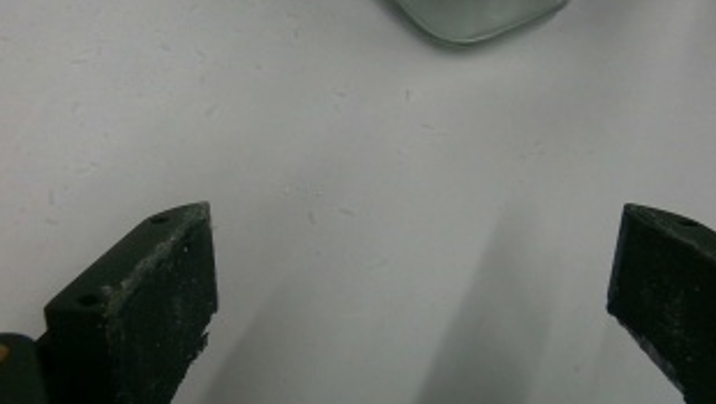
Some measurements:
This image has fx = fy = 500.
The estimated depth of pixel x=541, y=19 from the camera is 191 mm.
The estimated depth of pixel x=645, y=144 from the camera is 163 mm.
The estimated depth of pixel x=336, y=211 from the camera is 139 mm.
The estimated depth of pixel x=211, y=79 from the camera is 159 mm.
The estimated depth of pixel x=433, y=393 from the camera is 116 mm.
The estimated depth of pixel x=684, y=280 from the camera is 76 mm.
